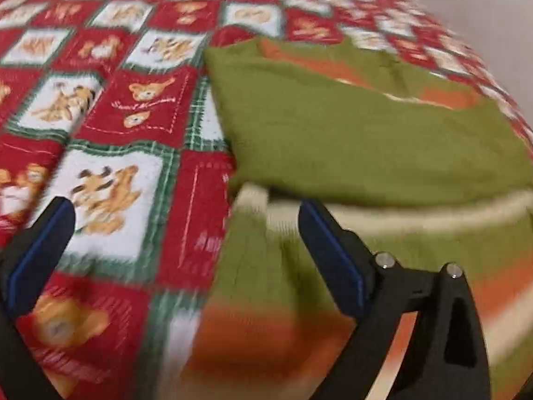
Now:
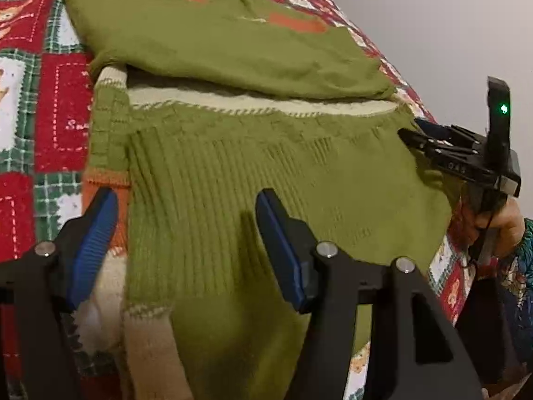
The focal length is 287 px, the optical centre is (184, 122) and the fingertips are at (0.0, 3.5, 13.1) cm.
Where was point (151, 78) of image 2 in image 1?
[298, 194]
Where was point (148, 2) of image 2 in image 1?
[298, 89]
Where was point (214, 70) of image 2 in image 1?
[363, 186]
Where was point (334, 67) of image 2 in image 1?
[483, 161]
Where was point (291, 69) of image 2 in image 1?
[440, 172]
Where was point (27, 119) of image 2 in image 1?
[157, 229]
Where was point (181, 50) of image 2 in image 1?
[331, 163]
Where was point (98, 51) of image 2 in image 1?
[242, 163]
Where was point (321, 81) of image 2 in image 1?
[468, 183]
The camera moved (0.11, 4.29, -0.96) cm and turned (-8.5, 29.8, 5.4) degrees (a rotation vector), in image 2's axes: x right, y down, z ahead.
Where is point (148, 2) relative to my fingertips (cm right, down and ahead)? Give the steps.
Same point in image 1: (298, 89)
Lens distortion: too large to triangulate
Estimated depth ≈ 23.3 cm
Right of the camera ≈ -3.1 cm
Down from the camera ≈ -10.5 cm
Offset = (right, down, depth) - fingertips = (-3.1, -10.5, 23.3) - (0.0, 3.5, 13.1) = (-3.1, -14.0, 10.2) cm
Between the fingers? no
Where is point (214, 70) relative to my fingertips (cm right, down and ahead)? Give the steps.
Same point in image 1: (363, 186)
Lens distortion: too large to triangulate
Estimated depth ≈ 18.8 cm
Right of the camera = (x - centre x) * depth / focal length = (214 - 184) * 18.8 / 287 = 2.0 cm
Down from the camera = (y - centre y) * depth / focal length = (70 - 122) * 18.8 / 287 = -3.4 cm
Offset = (right, down, depth) - fingertips = (2.0, -3.4, 18.8) - (0.0, 3.5, 13.1) = (2.0, -6.9, 5.7) cm
Between the fingers? no
